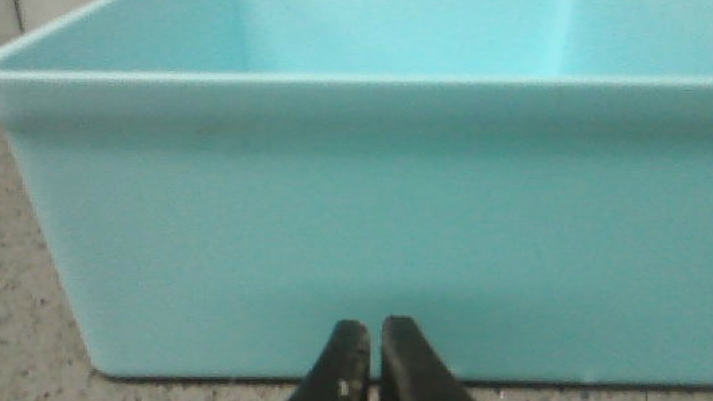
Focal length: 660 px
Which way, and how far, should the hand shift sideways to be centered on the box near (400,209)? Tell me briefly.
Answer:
Maybe 0.9 cm right.
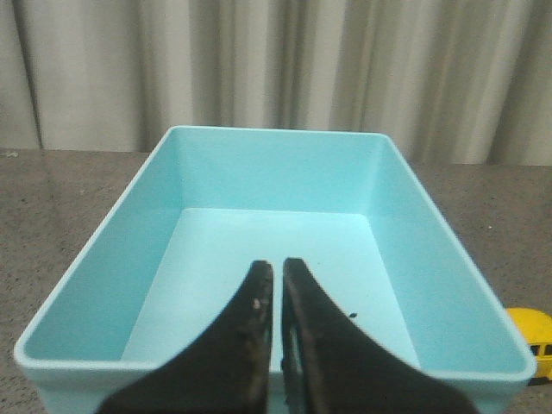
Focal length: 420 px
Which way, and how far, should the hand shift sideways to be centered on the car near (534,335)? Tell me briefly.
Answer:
Maybe 18.8 cm right.
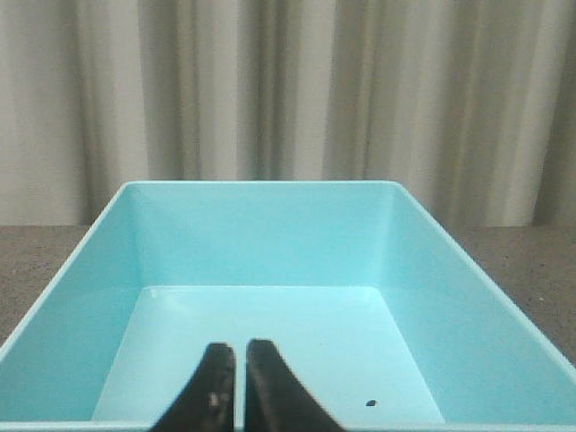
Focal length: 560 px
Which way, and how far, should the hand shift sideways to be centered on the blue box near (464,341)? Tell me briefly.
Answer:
Maybe 13.1 cm right.
